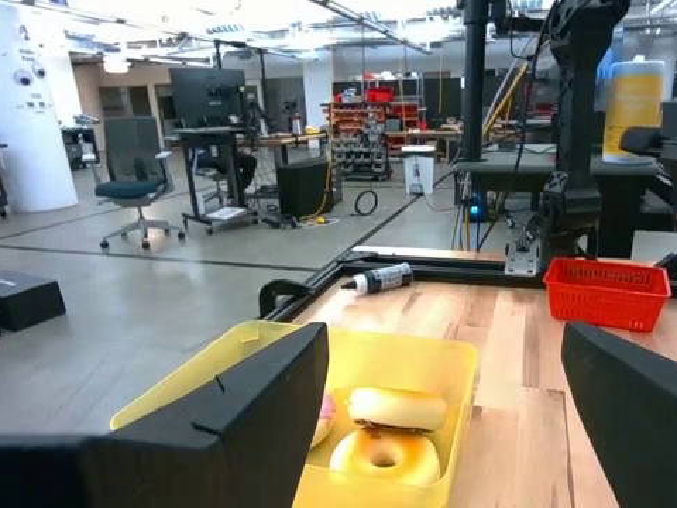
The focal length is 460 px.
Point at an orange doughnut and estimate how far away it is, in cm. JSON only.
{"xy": [392, 456], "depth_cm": 34.5}
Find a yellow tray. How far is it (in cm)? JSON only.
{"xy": [382, 360], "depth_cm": 46.4}
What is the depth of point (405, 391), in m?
0.37
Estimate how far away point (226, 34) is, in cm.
526.1
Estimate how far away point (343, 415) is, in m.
0.44
